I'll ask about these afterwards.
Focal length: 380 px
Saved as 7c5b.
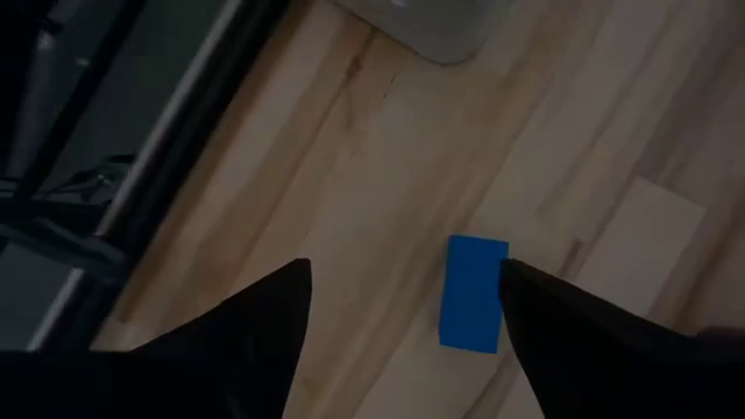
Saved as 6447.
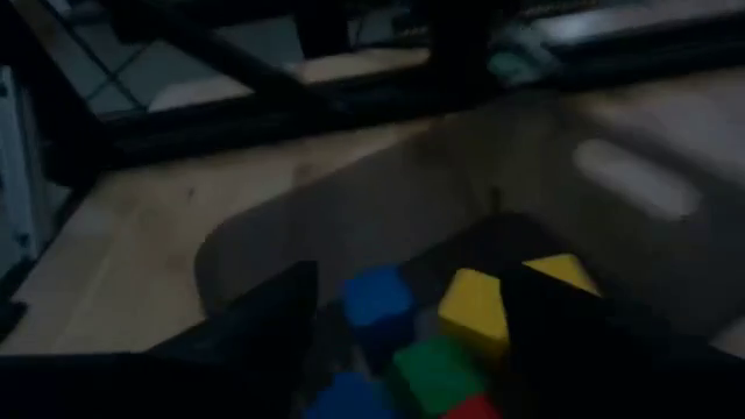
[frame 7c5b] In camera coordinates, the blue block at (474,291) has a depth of 20.4 cm.
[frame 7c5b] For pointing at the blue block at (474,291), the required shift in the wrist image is down.
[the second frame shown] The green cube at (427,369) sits 5.9 cm from the gripper's fingertips.
